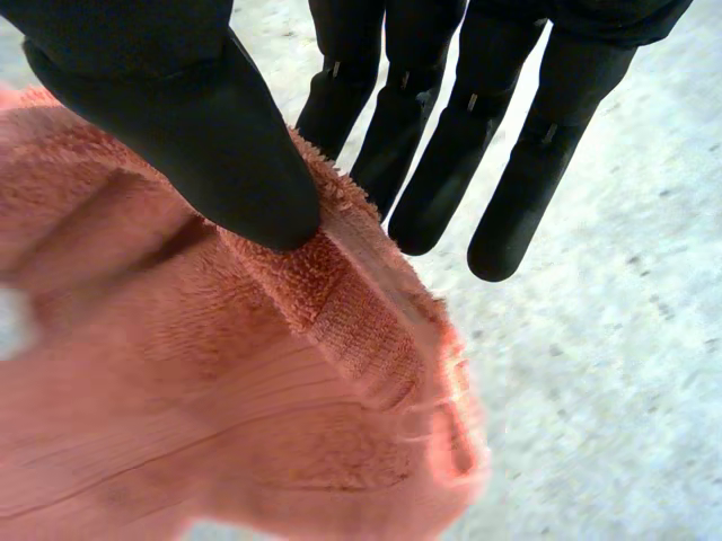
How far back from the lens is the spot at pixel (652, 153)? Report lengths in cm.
69.0 centimetres
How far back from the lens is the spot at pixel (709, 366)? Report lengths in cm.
59.6 centimetres
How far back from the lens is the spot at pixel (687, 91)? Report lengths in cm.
72.7 centimetres
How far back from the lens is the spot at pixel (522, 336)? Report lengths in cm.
59.9 centimetres
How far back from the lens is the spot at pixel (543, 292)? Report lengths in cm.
61.8 centimetres
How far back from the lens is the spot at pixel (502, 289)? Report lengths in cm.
61.8 centimetres
